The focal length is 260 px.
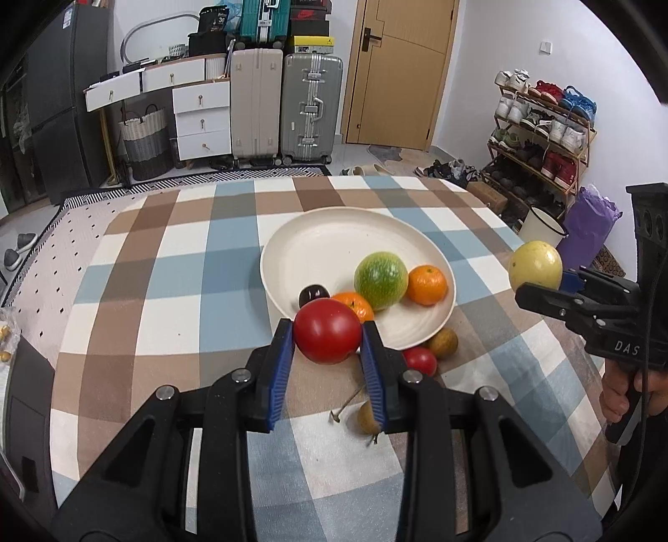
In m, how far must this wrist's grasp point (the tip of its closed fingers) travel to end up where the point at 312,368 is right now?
0.09

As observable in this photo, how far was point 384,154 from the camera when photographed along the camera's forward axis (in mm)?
2241

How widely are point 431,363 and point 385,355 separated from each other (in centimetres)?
10.8

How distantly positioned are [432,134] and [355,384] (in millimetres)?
3124

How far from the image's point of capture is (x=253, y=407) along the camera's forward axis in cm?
7.2

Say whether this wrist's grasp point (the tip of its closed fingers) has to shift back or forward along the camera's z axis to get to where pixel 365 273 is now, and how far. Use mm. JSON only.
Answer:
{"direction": "forward", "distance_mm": 91}

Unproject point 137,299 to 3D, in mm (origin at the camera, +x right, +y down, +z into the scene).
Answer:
(-203, 41, 219)

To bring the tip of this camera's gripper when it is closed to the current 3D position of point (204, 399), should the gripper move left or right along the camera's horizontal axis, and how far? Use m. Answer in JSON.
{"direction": "left", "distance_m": 0.042}

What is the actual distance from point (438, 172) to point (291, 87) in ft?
4.09

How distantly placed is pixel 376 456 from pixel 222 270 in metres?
0.23

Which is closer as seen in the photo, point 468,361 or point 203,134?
point 468,361

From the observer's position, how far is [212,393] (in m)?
0.07

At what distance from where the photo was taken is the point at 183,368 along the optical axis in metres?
0.18

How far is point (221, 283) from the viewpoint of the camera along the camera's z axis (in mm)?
252

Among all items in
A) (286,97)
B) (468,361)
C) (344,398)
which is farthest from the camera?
(286,97)

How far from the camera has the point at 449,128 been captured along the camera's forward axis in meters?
2.37

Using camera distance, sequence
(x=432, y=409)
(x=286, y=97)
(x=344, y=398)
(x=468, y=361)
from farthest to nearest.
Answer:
(x=286, y=97)
(x=468, y=361)
(x=344, y=398)
(x=432, y=409)

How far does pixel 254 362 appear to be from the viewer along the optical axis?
0.10 metres

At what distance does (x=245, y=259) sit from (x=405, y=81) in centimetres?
271.7

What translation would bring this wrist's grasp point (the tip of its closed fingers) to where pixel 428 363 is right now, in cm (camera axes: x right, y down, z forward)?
(8.0, 4.5, 4.7)

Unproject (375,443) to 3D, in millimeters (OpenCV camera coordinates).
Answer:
(35, 130, 148)

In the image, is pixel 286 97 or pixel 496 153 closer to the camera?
pixel 286 97

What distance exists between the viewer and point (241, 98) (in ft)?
4.33

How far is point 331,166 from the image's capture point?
5.935 ft

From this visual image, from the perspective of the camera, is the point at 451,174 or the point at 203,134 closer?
the point at 203,134

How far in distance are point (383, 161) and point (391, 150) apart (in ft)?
1.38

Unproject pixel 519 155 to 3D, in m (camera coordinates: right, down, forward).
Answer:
(1.223, -0.672, 1.180)
